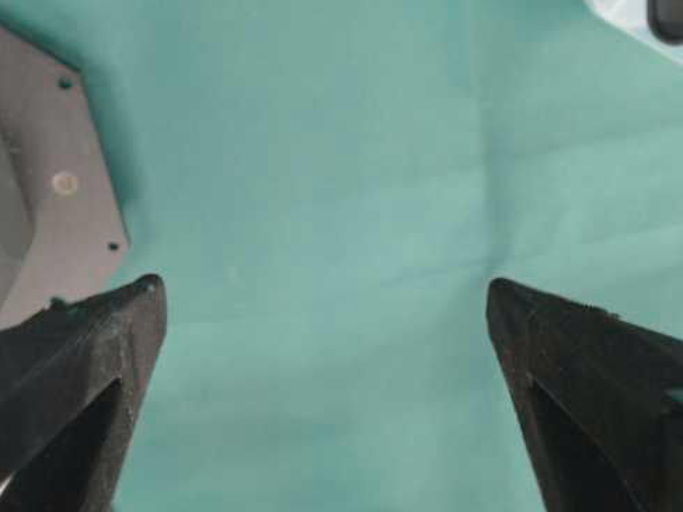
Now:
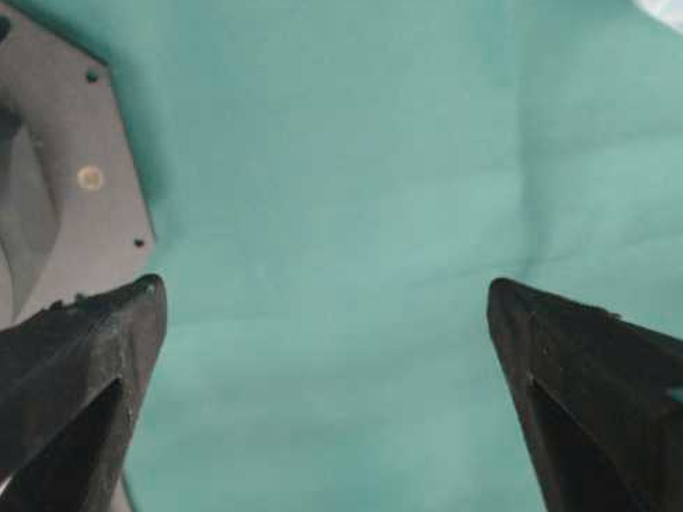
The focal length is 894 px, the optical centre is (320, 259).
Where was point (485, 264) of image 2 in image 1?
[453, 264]
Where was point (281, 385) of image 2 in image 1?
[255, 385]
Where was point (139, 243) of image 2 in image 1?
[113, 246]
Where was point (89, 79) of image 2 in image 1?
[61, 86]
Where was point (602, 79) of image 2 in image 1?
[561, 82]
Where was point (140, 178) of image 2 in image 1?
[114, 183]
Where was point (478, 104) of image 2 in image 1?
[442, 107]
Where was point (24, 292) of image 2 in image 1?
[1, 295]
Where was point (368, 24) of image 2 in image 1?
[333, 31]
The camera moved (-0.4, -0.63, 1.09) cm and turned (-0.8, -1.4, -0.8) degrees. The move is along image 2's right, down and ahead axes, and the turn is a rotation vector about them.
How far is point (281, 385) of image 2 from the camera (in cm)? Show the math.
Same point in image 1: (255, 385)
Lens distortion: small
Corrected for the turn = (255, 385) rotated by (0.8, 1.4, 0.8) degrees = (275, 371)
Disparity in y = 371 - 385 = -14 px
Pixels from centre = 371 - 259 = 112 px
Depth = (focal length * move down - pixels from centre * move ahead) / disparity = (894 * (-0.63) - 112 * 1.09) / (-14) = (-563.22 - 122.08) / (-14) = -685.3 / (-14) = 48.9 cm
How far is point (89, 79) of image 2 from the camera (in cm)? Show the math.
Same point in image 1: (61, 86)
Lens distortion: small
Corrected for the turn = (61, 86) rotated by (0.8, 1.4, 0.8) degrees = (86, 71)
Disparity in y = 71 - 79 = -8 px, too small to triangulate
Estimated depth: about 38.5 cm
